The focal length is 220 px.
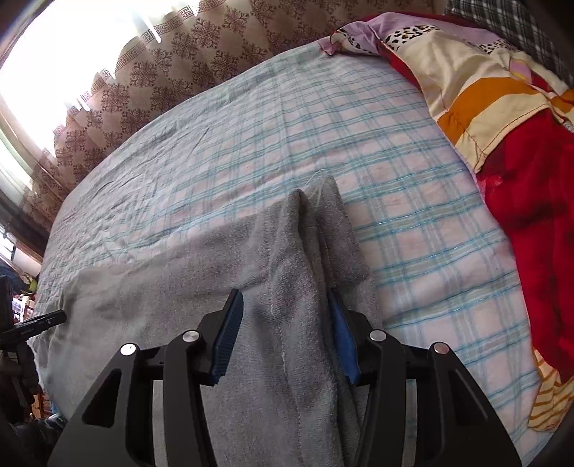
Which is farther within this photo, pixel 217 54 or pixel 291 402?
pixel 217 54

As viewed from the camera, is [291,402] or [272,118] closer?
[291,402]

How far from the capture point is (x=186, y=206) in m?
0.257

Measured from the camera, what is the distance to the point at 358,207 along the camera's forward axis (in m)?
0.164

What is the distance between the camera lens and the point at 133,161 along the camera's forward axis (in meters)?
0.462

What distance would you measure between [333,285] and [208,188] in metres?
0.202

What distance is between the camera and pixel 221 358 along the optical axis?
7.2 centimetres

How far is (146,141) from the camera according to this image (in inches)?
18.44

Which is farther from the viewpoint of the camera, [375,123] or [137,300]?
[375,123]

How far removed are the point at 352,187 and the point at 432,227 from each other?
7.3cm

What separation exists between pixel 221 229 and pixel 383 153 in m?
0.157

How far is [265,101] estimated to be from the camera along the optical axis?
1.055 ft

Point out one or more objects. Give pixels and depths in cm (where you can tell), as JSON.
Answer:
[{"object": "patterned curtain", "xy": [161, 72], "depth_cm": 59.6}, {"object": "red patchwork quilt", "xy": [502, 126]}]

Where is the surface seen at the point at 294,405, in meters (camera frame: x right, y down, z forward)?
(0.005, 0.089, 0.093)

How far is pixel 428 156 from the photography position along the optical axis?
15.6 cm

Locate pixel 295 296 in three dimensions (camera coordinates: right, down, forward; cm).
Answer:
(0.5, 2.9, 10.8)

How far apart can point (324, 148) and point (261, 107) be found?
17.9 cm

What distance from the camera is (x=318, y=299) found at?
0.103 meters
